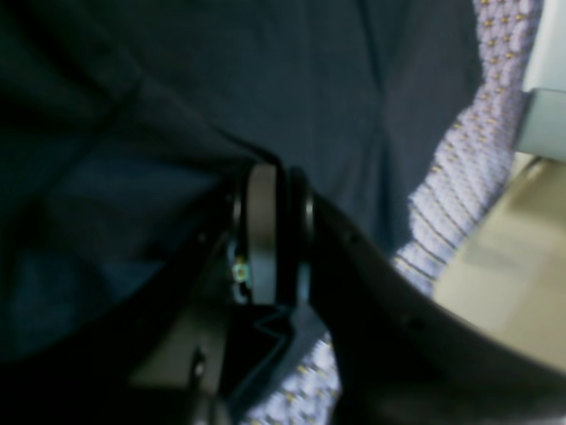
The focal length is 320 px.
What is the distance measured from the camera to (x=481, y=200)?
0.497 m

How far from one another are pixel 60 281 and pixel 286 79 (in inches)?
5.47

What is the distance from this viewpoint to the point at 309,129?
192 mm

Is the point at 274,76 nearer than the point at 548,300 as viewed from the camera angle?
Yes

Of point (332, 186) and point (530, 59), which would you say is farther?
point (530, 59)

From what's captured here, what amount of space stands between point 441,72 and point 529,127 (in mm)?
341

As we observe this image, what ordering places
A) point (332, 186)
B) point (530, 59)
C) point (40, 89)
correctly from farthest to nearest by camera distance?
point (530, 59) > point (332, 186) > point (40, 89)

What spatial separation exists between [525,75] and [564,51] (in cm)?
6.2

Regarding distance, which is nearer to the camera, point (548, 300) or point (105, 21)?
point (105, 21)

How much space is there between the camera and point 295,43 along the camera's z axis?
0.161 metres

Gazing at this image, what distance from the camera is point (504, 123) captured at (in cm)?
42.6

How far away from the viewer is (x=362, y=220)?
268 mm

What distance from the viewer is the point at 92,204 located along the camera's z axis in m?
0.127

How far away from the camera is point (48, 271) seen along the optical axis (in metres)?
0.126

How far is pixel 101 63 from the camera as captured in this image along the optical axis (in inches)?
4.39

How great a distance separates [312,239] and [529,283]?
571 mm

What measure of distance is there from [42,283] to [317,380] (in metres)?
0.296

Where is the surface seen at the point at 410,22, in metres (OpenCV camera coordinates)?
(0.082, -0.123, 0.210)

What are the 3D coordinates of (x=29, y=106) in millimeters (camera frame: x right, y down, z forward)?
(-82, -34, 103)

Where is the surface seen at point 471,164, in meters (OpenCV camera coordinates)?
(0.235, -0.059, 0.402)

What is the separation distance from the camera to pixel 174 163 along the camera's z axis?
13.3 centimetres

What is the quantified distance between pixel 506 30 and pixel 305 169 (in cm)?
27.9

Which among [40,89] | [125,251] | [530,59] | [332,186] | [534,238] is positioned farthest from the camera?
[534,238]
